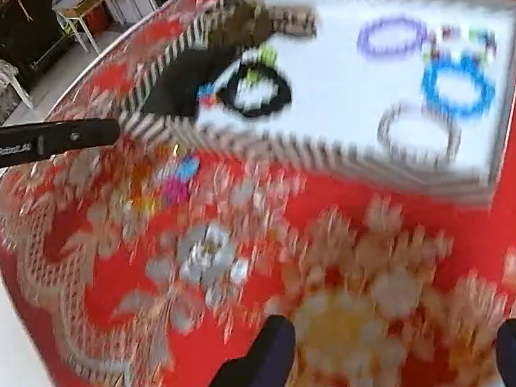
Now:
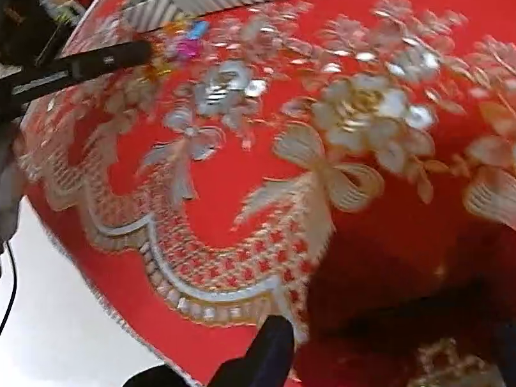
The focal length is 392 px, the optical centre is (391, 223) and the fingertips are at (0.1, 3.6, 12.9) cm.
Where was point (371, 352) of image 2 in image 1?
out of view
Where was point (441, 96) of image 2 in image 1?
[415, 335]
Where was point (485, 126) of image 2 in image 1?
[448, 375]
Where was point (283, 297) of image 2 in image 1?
out of view
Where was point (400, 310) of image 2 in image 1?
out of view
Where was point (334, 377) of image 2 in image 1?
out of view
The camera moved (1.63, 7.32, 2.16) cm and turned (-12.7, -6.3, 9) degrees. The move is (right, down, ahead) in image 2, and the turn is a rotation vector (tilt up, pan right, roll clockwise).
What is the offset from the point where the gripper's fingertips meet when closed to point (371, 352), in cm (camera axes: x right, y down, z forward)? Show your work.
In image 1: out of view, so can't triangulate
Depth by eye ~ 15.2 cm
Right of the camera ~ -0.8 cm
Down from the camera ~ 5.2 cm
From the fingertips = (right, down, depth) - fingertips = (-0.8, 5.2, 15.2) - (0.1, 3.6, 12.9) = (-0.9, 1.6, 2.3) cm
Between the fingers? no
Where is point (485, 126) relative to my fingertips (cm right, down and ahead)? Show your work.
In image 1: (448, 375)
Lens distortion: too large to triangulate
Depth by eye ~ 17.5 cm
Right of the camera ~ 4.4 cm
Down from the camera ~ -4.5 cm
From the fingertips = (right, down, depth) - fingertips = (4.4, -4.5, 17.5) - (0.1, 3.6, 12.9) = (4.3, -8.1, 4.6) cm
Between the fingers? no
